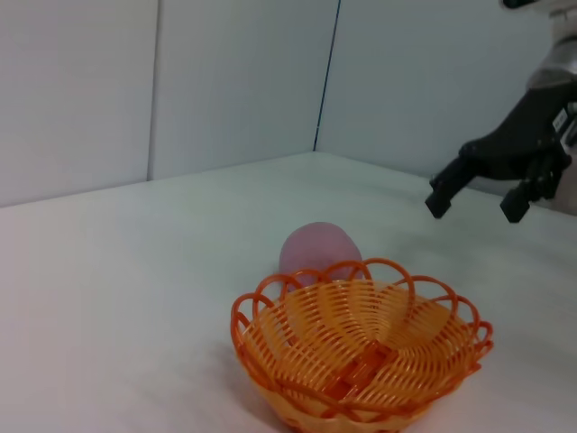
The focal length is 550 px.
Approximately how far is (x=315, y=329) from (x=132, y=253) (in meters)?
0.192

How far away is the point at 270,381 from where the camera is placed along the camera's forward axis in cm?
24.8

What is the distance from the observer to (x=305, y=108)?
2.766 ft

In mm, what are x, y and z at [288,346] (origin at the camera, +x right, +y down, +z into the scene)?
(4, 72, 310)

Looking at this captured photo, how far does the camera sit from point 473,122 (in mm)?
801

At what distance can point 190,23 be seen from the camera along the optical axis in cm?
59.5

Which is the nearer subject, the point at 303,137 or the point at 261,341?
the point at 261,341

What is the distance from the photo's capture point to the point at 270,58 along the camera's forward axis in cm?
73.1

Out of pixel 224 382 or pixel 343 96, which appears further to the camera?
pixel 343 96

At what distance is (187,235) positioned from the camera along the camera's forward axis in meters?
0.499

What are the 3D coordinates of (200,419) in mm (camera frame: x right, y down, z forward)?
(-41, 101, 278)

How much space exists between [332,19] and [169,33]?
334 mm

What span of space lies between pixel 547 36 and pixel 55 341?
2.318 feet

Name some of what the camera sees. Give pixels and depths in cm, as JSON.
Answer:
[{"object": "basket", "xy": [361, 352], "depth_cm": 33.0}, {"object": "peach", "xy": [317, 251], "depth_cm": 37.6}]

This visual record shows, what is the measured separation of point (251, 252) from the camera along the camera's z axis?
0.484 meters

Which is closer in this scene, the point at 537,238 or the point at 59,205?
the point at 59,205

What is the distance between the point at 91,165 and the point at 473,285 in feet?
1.258

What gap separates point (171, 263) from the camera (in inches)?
17.32
